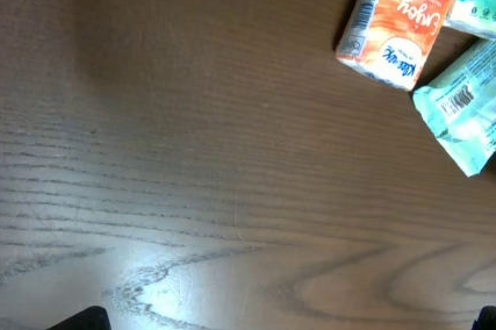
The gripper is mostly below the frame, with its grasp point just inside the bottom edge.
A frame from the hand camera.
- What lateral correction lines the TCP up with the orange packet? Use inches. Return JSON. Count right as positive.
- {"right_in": 2.5}
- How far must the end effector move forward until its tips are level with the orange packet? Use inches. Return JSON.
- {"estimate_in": 6.8}
